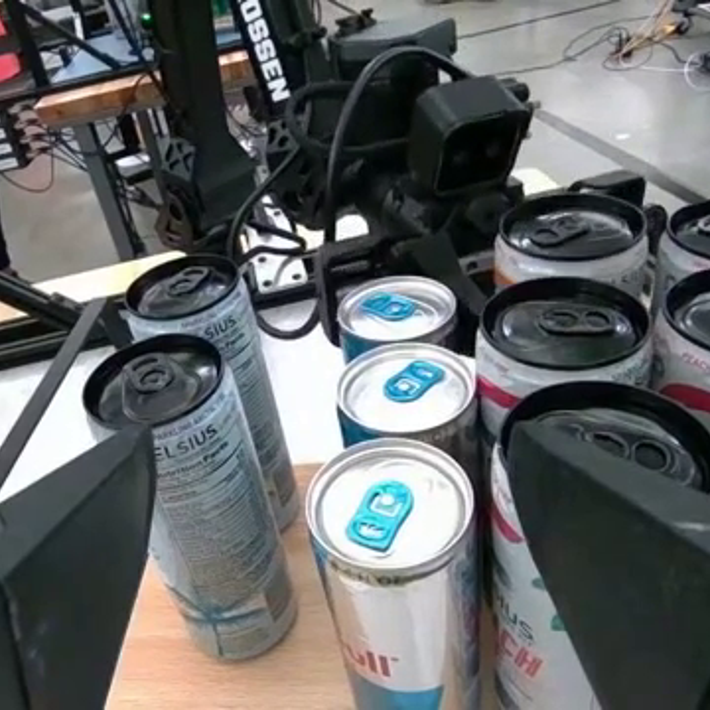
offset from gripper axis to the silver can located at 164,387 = 5.3 cm to the left and 3.7 cm down
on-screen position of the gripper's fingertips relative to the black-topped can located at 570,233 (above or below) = below
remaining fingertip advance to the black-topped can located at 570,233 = 16.6 cm
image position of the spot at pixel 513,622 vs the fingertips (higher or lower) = lower
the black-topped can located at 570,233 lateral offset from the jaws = 10.8 cm to the right
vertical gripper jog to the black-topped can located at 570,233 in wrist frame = 1.0 cm up
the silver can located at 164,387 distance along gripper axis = 11.8 cm
